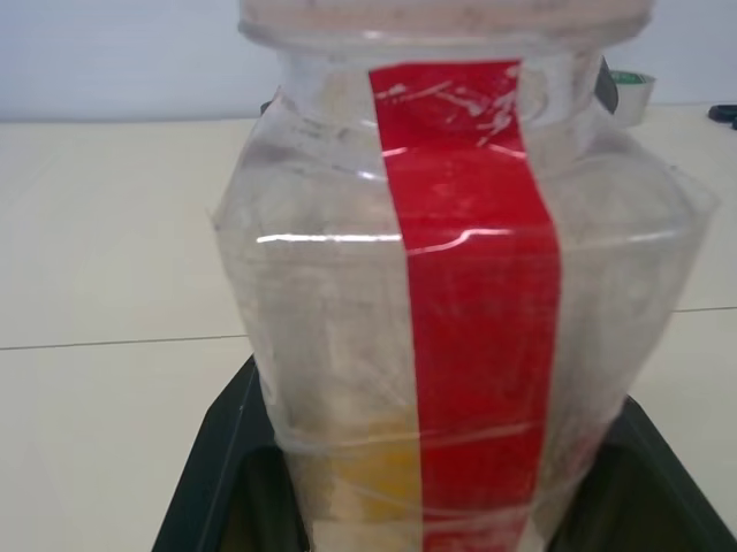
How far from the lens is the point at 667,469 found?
6.3cm

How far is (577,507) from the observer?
0.070m

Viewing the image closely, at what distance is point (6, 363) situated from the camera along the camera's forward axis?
20.8cm

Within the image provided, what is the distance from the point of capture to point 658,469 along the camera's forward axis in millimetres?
62

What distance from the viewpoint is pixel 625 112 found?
42.9 cm

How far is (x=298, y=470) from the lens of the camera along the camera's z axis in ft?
0.219

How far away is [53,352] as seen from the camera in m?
0.214

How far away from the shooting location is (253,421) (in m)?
0.066

